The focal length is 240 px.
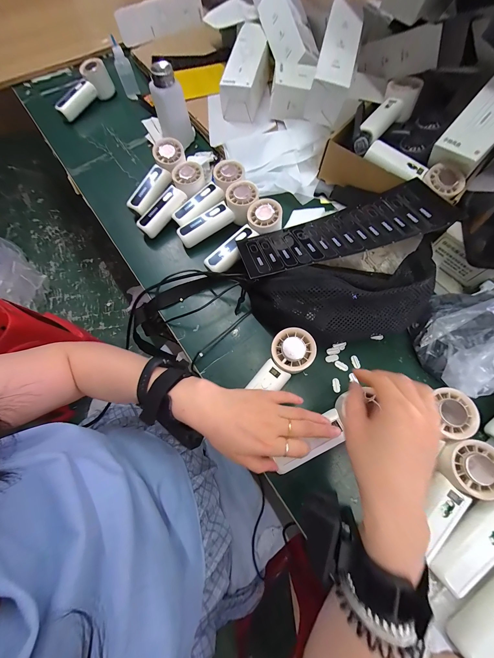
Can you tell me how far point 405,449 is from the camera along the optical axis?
0.19 meters

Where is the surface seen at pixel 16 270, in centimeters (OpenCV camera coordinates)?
(-103.2, -26.2, 108.5)

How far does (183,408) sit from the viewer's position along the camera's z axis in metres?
0.26

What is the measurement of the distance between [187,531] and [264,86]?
2.896ft

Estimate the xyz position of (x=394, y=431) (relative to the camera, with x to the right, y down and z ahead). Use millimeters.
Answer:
(121, 84, 199)

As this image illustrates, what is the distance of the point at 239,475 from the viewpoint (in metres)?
0.42

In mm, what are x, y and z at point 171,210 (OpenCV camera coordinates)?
(-137, -214, 437)

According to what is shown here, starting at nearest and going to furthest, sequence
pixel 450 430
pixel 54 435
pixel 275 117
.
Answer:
pixel 54 435, pixel 450 430, pixel 275 117

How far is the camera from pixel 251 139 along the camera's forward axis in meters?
0.50

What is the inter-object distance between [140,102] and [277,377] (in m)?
0.75

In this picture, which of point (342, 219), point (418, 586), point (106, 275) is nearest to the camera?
point (418, 586)

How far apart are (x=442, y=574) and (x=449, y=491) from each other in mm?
80

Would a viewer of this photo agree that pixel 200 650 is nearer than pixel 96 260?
Yes

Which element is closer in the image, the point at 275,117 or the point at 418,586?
the point at 418,586

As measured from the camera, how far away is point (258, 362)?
0.36 m

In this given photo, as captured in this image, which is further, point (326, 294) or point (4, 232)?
point (4, 232)

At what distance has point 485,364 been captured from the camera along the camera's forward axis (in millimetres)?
277

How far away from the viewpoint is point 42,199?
1384 mm

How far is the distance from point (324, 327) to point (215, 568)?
1.189 feet

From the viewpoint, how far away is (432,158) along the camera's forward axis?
1.290 feet

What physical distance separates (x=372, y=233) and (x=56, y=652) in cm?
48.8

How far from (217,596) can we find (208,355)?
32.5 cm

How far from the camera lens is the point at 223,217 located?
428mm
